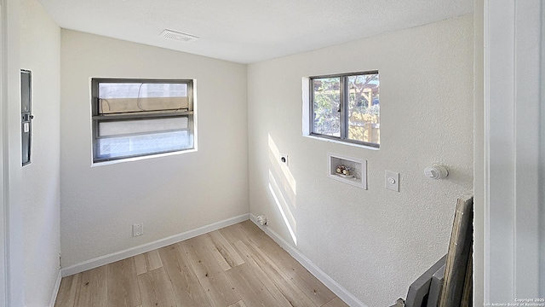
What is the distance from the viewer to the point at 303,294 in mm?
2465

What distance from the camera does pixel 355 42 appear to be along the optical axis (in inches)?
82.3

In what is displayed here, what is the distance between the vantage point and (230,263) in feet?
9.65

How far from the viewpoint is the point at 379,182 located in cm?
201

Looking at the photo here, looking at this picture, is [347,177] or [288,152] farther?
[288,152]

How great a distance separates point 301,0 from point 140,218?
2700 mm

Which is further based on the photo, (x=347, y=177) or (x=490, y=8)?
(x=347, y=177)

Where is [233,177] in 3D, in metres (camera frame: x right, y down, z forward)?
(-0.50, 0.32, 3.74)

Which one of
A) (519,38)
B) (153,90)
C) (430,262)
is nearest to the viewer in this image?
(519,38)

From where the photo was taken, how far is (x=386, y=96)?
1909mm

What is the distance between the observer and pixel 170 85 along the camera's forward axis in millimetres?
3301

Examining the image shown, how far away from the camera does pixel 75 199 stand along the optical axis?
2.71m

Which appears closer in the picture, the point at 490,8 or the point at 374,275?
the point at 490,8

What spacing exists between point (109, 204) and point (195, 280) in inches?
45.8

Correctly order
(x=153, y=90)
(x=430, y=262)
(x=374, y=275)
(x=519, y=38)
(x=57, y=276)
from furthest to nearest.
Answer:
(x=153, y=90)
(x=57, y=276)
(x=374, y=275)
(x=430, y=262)
(x=519, y=38)

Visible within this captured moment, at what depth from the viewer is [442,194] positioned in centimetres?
163

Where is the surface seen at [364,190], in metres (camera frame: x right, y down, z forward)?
(0.68, 0.27, 2.13)

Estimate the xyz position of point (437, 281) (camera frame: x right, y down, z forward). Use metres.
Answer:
(0.63, 0.49, 1.09)

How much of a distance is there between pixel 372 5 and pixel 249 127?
96.6 inches

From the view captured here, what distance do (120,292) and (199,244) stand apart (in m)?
0.96

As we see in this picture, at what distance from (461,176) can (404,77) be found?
0.67 m

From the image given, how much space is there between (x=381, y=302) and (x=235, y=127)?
247 centimetres

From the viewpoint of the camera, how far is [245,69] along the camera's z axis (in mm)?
3645
